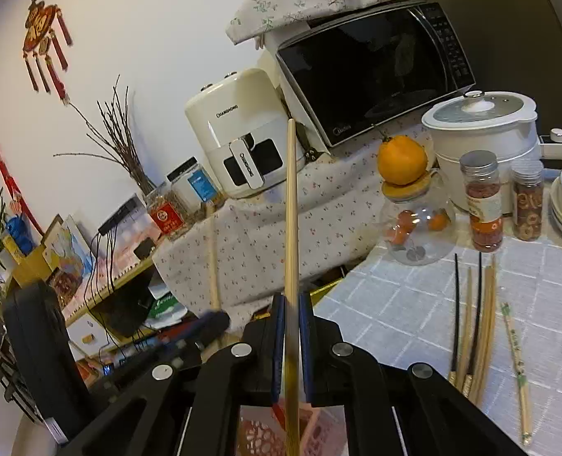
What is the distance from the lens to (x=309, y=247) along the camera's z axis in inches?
25.86

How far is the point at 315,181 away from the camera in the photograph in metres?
0.591

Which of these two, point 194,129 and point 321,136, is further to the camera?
point 194,129

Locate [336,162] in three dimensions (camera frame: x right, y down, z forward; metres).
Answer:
(0.128, -0.155, 0.575)

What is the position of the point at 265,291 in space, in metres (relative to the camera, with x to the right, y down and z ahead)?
(-0.043, 0.177, 0.695)

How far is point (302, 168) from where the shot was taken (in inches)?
24.90

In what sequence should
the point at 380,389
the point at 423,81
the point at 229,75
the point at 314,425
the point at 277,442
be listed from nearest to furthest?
the point at 380,389
the point at 314,425
the point at 277,442
the point at 423,81
the point at 229,75

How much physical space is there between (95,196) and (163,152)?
0.388m

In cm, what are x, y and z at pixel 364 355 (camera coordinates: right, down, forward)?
(2.7, 4.2, 7.3)

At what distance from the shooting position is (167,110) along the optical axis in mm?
766

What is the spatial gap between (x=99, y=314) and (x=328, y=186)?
3.293 feet

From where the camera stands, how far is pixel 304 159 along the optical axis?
63.3 centimetres

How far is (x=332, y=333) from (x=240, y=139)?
1.605ft

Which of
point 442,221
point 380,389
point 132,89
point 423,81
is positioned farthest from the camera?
point 132,89

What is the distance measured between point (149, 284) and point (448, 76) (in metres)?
1.119

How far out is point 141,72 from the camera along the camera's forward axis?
68.9 centimetres

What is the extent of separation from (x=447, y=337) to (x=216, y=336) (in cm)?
27.3

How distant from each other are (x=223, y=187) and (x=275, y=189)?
147 mm

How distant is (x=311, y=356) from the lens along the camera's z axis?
0.250 ft

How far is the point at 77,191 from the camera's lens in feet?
2.790

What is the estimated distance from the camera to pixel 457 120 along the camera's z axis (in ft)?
1.063

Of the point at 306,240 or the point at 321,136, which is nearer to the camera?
the point at 321,136

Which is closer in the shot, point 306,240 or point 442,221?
point 442,221
